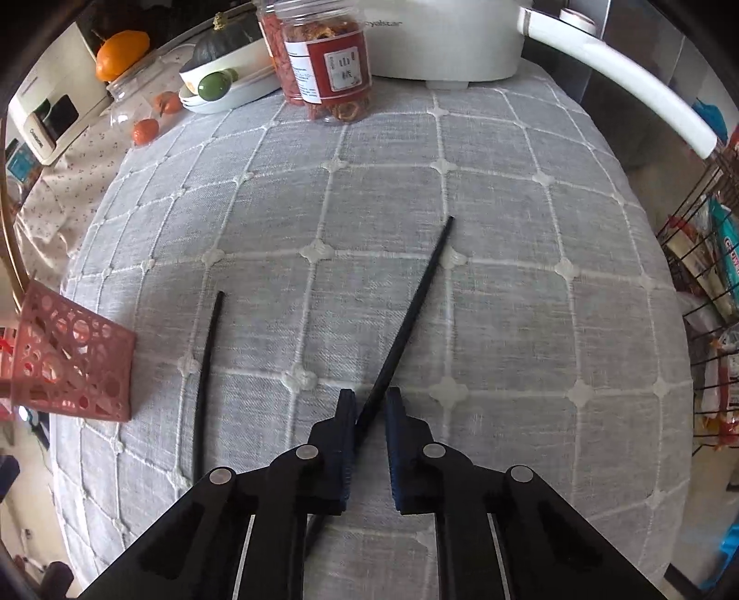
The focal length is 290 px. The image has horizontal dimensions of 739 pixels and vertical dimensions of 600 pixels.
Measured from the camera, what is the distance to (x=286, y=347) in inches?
5.40

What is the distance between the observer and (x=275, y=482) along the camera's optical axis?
0.065 metres

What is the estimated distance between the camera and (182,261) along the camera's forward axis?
0.531 ft

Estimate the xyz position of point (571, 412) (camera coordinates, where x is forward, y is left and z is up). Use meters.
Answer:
(0.111, -0.099, -0.043)

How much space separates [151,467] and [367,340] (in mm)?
162

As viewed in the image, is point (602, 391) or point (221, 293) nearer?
point (602, 391)

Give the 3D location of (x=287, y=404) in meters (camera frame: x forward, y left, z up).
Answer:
(0.128, 0.040, -0.038)

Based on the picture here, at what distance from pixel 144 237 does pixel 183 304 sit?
0.325 ft

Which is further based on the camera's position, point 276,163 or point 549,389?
point 276,163

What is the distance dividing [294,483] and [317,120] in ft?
0.808

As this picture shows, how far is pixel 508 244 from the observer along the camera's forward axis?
0.460 feet

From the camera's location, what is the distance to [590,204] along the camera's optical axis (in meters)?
0.141

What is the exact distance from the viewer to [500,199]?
0.149 metres

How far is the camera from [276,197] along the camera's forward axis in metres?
0.167

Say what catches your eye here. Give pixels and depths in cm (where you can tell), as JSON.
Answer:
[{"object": "pink holder", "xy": [75, 363]}, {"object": "black chopstick", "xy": [411, 315], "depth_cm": 13.5}, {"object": "white pot", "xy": [443, 36]}, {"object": "grey checked tablecloth", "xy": [530, 276], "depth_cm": 13.4}]

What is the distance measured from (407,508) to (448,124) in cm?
23.5

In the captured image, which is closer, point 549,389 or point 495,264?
point 549,389

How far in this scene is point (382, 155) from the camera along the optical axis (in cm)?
16.8
